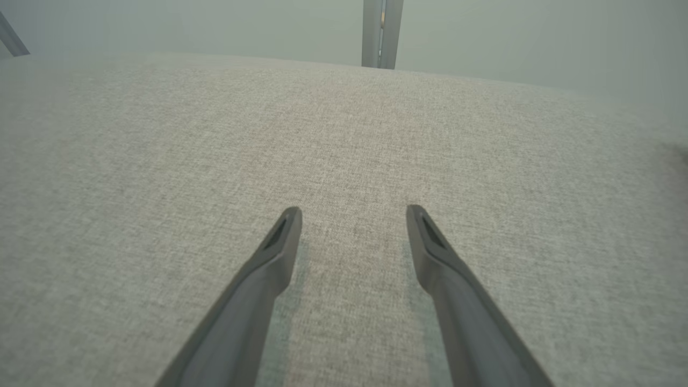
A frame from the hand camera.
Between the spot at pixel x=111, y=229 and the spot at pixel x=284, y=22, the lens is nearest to the spot at pixel x=111, y=229.
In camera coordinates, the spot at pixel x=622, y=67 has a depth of 481 millimetres.
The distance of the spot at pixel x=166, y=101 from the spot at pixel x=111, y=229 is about 130 millimetres.
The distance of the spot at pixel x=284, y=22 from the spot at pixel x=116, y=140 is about 498 millimetres.
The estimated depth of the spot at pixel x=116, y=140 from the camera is 170 millimetres.
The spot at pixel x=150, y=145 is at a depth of 164 millimetres.
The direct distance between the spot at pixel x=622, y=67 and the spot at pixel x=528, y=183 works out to 602 millimetres.
